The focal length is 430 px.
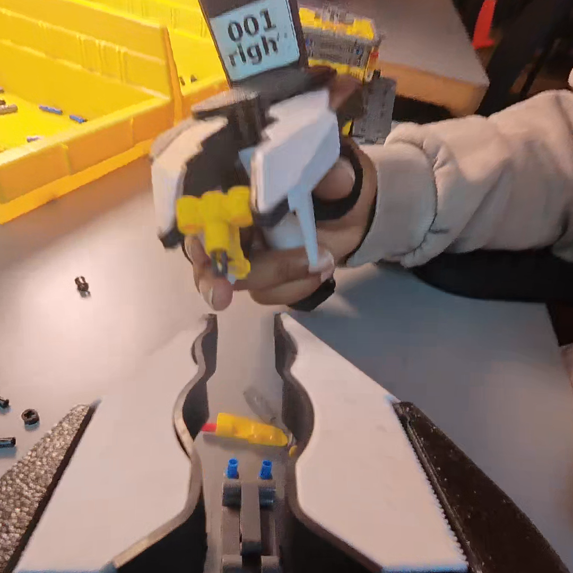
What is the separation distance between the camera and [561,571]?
2.33 inches

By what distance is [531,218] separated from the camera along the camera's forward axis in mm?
347

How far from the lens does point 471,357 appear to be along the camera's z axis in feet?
0.984

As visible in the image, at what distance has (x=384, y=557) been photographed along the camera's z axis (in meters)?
0.059

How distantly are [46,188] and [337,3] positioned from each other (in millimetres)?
817

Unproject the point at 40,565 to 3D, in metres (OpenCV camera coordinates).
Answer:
(-0.036, 0.041, 0.054)

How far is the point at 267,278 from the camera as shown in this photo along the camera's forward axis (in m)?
0.239

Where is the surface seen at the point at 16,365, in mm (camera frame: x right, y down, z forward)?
(-150, 46, 223)

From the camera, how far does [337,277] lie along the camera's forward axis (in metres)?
0.350

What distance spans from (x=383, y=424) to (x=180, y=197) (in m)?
0.095

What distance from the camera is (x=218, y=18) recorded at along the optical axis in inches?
9.35

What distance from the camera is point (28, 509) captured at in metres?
0.063

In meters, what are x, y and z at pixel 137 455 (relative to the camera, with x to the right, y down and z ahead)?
(-0.029, 0.033, 0.076)

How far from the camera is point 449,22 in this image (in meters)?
1.018
